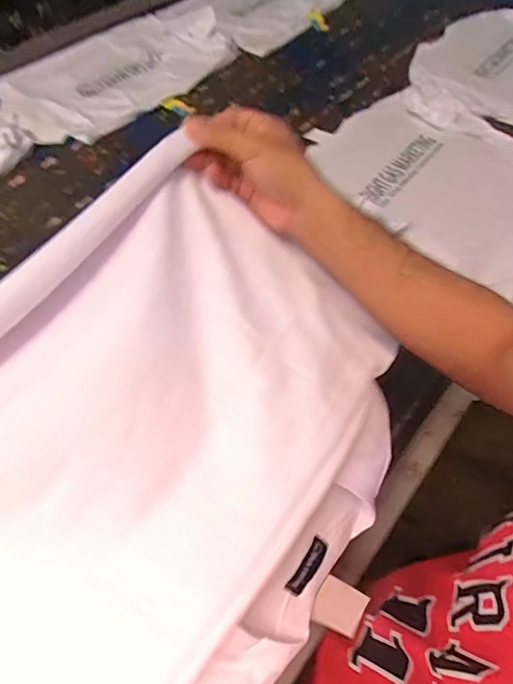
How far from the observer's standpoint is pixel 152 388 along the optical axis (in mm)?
380

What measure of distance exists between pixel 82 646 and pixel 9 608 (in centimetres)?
5.2

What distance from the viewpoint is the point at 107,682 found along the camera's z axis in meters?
0.276

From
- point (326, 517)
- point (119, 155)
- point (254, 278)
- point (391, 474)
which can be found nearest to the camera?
point (326, 517)

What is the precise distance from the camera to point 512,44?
4.078 feet

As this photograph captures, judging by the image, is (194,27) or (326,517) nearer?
(326,517)

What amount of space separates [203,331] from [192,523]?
15.4 cm

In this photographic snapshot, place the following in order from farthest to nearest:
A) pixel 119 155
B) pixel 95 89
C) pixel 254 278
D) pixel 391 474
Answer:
1. pixel 95 89
2. pixel 119 155
3. pixel 391 474
4. pixel 254 278

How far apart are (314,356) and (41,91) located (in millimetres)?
1010

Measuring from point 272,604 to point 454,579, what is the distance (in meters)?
0.142

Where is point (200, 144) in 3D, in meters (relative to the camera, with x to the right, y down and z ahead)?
(-0.049, -0.174, 0.449)

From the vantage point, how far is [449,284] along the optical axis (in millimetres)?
455

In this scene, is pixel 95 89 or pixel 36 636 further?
pixel 95 89

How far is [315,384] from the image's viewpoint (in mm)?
409

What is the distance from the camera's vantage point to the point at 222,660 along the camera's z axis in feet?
1.079

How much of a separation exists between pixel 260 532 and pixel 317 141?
887 millimetres

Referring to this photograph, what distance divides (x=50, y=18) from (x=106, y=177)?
118.7 cm

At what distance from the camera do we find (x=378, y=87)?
1.117 metres

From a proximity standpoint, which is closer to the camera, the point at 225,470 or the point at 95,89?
the point at 225,470

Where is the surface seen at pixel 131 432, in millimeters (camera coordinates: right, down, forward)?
(-95, 70, 364)

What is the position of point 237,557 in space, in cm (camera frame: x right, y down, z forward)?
(-1.4, 15.5, 33.1)

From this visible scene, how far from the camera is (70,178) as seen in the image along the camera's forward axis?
0.966 meters

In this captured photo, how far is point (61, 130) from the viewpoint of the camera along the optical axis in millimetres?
1027
